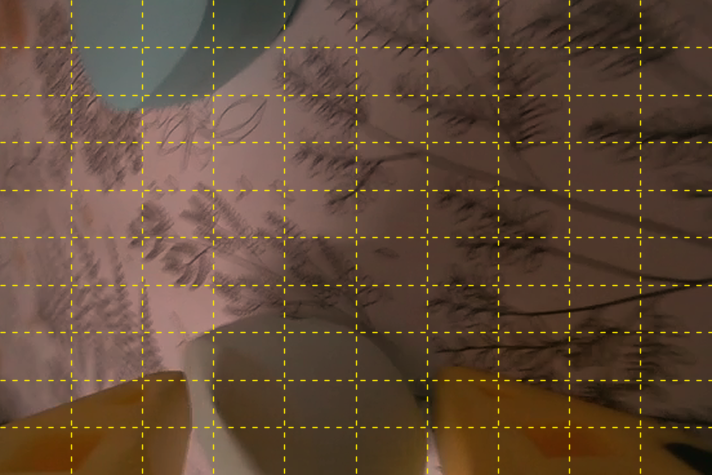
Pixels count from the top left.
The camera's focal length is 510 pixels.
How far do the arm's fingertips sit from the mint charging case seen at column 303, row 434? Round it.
The mint charging case seen at column 303, row 434 is located 0.01 metres from the end effector's fingertips.
